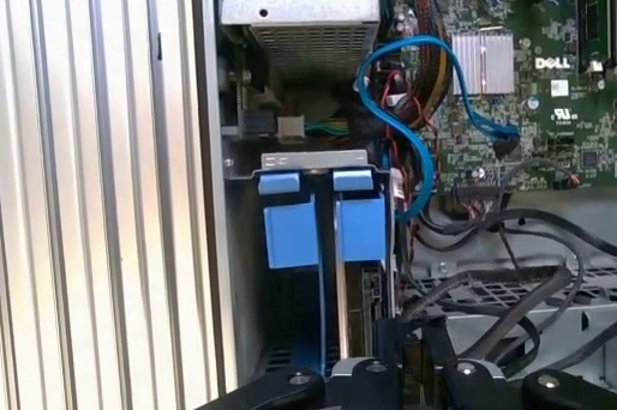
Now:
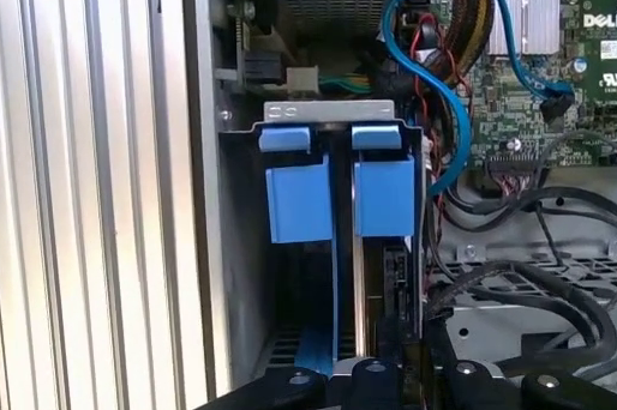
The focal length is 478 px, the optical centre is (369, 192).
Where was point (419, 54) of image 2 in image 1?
[391, 98]
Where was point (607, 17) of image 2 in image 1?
[556, 60]
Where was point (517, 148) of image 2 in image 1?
[481, 175]
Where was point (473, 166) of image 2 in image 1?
[443, 192]
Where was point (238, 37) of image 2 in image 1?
[238, 99]
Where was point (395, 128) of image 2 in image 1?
[368, 173]
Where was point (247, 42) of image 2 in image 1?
[245, 101]
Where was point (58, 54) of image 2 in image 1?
[68, 100]
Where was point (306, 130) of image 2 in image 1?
[296, 175]
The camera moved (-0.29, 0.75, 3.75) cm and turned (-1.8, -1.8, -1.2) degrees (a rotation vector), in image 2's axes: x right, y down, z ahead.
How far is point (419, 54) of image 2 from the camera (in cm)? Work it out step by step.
In image 1: (391, 98)
Lens distortion: small
Corrected for the turn = (391, 98) rotated by (1.8, 1.8, 1.2) degrees = (408, 83)
Parallax in y = 83 - 54 = 29 px
Pixels from centre = 83 - 192 = -109 px
Depth = (focal length * move down - pixels from centre * move ahead) / parallax = (478 * 0.75 - (-109) * 3.75) / 29 = (358.5 - (-408.75)) / 29 = 767.25 / 29 = 26.5 cm
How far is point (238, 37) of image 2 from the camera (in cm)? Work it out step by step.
In image 1: (238, 99)
Lens distortion: small
Corrected for the turn = (238, 99) rotated by (1.8, 1.8, 1.2) degrees = (255, 82)
Parallax in y = 82 - 37 = 45 px
Pixels from centre = 82 - 192 = -110 px
Depth = (focal length * move down - pixels from centre * move ahead) / parallax = (478 * 0.75 - (-110) * 3.75) / 45 = (358.5 - (-412.5)) / 45 = 771 / 45 = 17.1 cm
